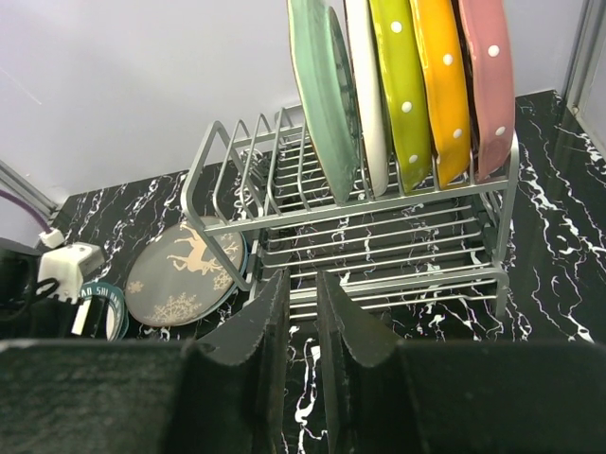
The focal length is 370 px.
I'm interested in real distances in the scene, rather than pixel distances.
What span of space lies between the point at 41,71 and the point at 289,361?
684 mm

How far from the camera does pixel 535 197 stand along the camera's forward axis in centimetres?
52.2

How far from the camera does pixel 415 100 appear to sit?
0.795 ft

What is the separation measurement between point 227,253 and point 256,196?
4.57 inches

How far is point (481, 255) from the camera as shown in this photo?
493 millimetres

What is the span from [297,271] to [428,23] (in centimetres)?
40.3

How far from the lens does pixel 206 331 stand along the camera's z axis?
0.281 feet

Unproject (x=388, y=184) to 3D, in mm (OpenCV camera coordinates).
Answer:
(70, -40, 320)

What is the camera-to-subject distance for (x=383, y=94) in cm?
24.6

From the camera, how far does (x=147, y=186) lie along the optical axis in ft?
2.803

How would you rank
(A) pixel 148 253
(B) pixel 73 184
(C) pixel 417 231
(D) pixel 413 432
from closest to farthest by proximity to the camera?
(D) pixel 413 432
(C) pixel 417 231
(A) pixel 148 253
(B) pixel 73 184

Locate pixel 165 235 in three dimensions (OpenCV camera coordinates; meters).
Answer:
(-0.257, 0.007, 0.672)

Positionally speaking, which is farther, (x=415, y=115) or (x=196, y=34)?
(x=196, y=34)

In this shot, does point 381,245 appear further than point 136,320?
No

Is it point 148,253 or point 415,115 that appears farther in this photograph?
point 148,253

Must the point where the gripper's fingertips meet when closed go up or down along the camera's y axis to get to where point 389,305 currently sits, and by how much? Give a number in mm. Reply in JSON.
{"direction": "down", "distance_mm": 79}

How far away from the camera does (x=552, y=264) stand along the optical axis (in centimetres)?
45.5

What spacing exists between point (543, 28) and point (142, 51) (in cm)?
65.9

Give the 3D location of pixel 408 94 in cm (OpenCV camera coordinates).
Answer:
(6.6, -8.9, 24.0)

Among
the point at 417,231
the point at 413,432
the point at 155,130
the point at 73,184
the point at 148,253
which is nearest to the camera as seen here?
the point at 413,432

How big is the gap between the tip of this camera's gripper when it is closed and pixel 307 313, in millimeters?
381

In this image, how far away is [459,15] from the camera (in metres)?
0.224

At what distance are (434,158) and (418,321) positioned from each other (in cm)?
25.5

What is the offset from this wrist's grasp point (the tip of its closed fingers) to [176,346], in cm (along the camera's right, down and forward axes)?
(-1.3, -0.6, -10.7)

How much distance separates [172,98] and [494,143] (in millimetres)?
624

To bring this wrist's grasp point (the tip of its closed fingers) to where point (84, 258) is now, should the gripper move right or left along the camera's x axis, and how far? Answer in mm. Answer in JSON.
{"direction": "left", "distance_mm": 263}

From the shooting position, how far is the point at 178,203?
0.775m
